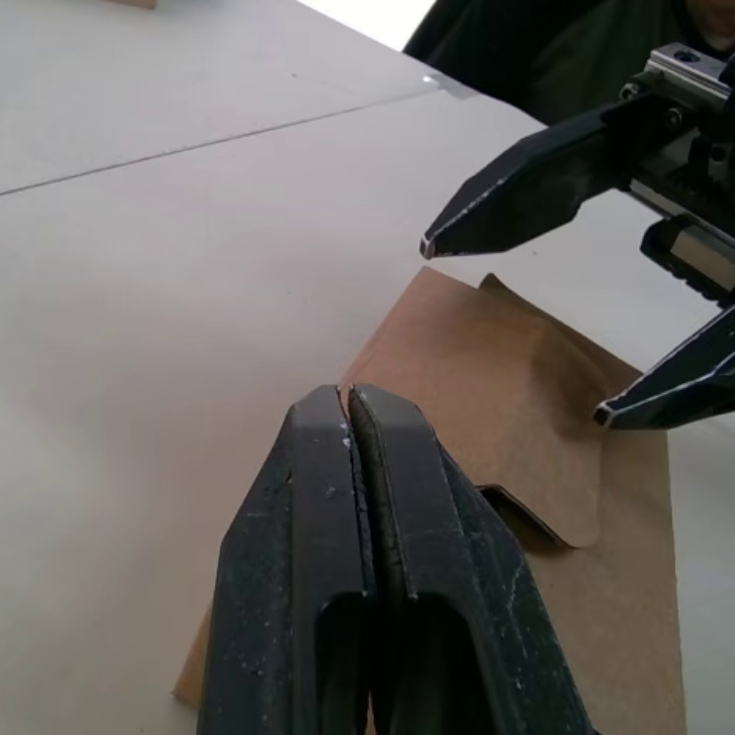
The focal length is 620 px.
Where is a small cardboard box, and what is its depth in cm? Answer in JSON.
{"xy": [508, 382], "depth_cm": 13.1}
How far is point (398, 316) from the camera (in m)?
0.149
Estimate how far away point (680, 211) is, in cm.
16.5
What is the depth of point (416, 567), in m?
0.057
